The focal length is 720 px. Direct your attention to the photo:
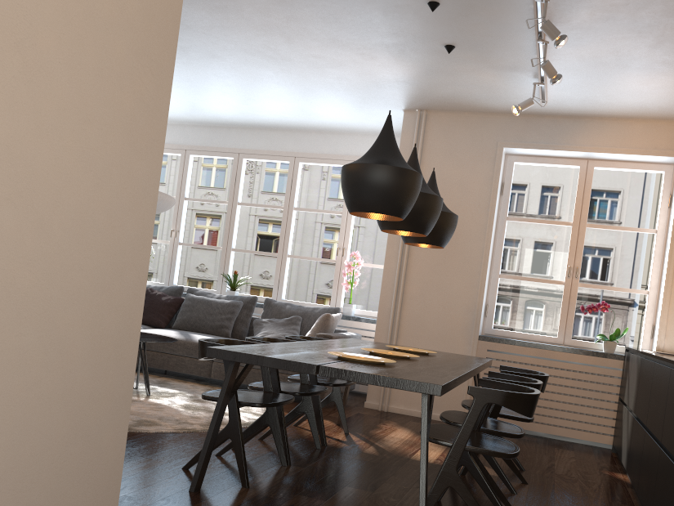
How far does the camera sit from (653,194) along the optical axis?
53.6 metres

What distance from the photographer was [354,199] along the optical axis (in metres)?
3.57

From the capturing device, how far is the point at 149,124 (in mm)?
1640

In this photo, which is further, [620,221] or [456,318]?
[620,221]

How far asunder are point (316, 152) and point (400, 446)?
13.0 ft

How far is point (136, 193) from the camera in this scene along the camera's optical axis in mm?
1615

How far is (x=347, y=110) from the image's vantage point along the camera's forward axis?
7114 millimetres

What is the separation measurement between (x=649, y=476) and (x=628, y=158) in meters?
3.31

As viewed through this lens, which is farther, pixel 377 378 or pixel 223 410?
pixel 223 410

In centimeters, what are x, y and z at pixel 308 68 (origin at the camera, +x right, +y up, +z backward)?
(-23, 149, -595)

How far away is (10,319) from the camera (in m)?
1.27

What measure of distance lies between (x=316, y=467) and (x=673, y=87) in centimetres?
372

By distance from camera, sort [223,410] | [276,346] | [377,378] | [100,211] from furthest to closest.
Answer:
[276,346], [223,410], [377,378], [100,211]

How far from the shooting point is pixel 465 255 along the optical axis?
21.5ft

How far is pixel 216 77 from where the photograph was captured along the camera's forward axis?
6.53 metres

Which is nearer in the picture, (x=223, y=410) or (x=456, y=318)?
(x=223, y=410)

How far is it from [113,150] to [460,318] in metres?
5.28

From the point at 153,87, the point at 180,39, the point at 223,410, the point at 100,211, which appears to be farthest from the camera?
the point at 180,39

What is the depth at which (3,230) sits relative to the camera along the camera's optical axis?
123 cm

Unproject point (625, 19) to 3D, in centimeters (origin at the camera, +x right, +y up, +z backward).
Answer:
(166, 134, -433)

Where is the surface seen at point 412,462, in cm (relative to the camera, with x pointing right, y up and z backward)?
(49, -134, -456)

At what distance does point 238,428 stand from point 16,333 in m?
2.34

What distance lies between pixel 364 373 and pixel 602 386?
3.75 metres
